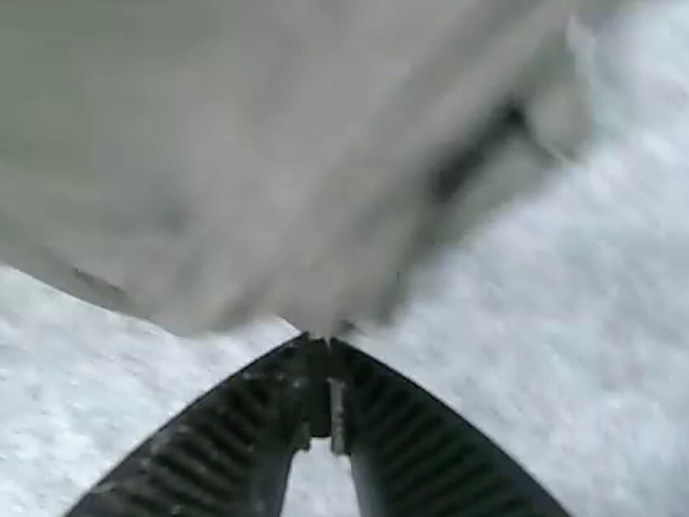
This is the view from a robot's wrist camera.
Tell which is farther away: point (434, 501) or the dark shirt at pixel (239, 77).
Between the dark shirt at pixel (239, 77) and point (434, 501), the one that lies farther from the camera is the dark shirt at pixel (239, 77).
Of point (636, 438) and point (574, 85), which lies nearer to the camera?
Of point (636, 438) and point (574, 85), nearest the camera position is point (574, 85).
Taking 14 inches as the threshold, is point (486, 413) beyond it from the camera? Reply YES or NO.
NO
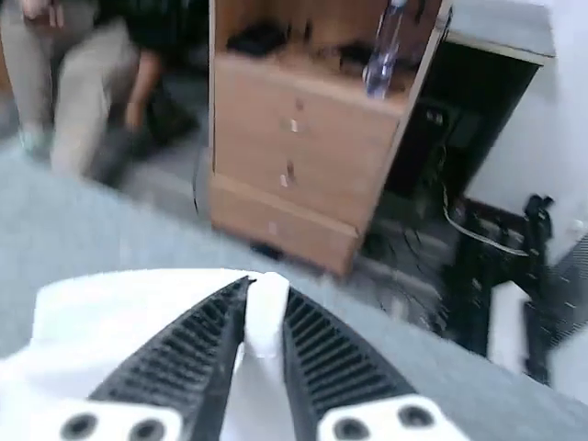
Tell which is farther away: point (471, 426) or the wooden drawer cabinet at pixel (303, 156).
Between the wooden drawer cabinet at pixel (303, 156) and point (471, 426), the one that lies farther from the camera is the wooden drawer cabinet at pixel (303, 156).
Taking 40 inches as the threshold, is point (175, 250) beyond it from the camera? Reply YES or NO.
NO
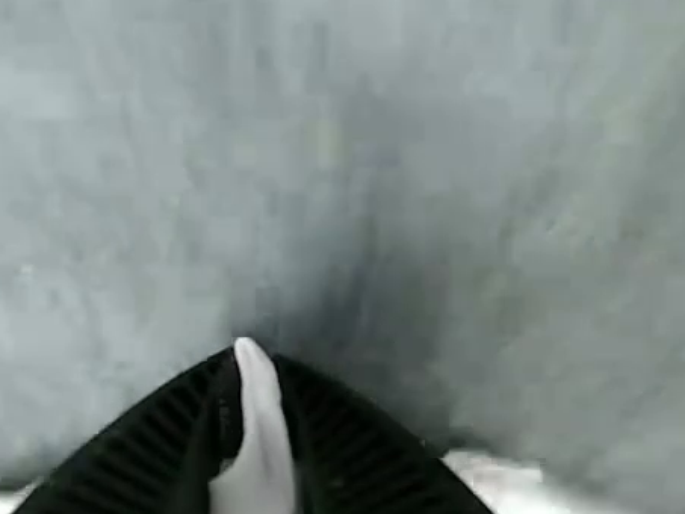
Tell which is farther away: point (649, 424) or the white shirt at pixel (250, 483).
Between the white shirt at pixel (250, 483) and point (649, 424), the one that lies farther from the camera is point (649, 424).
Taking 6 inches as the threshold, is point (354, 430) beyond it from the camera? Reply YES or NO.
NO
